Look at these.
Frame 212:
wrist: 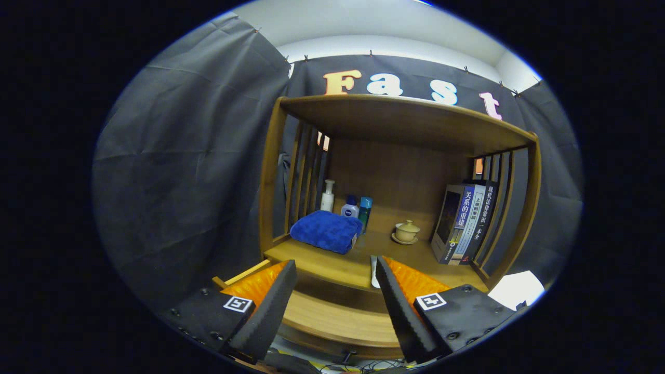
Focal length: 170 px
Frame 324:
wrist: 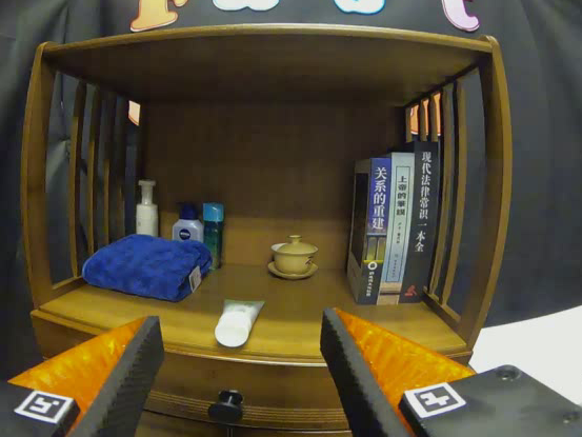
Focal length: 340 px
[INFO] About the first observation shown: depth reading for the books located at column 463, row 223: 344 mm
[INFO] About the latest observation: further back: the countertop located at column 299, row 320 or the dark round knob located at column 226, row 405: the countertop
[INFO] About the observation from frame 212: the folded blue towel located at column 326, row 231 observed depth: 462 mm
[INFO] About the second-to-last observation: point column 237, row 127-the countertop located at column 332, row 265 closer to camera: the countertop located at column 332, row 265
